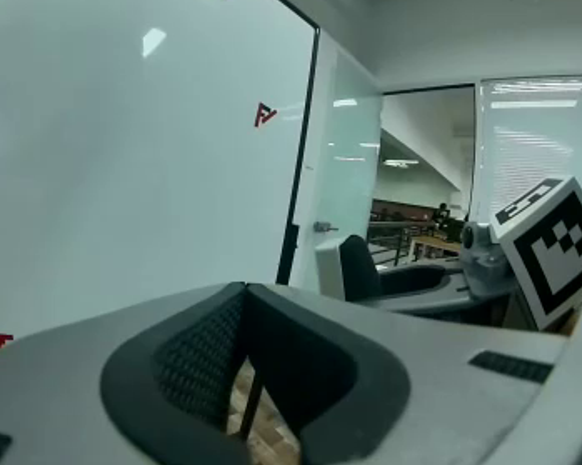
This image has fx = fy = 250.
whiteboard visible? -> Yes
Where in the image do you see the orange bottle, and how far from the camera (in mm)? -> I can't find the orange bottle in this picture.
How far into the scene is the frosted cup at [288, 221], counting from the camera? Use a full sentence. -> I can't find the frosted cup in this picture.
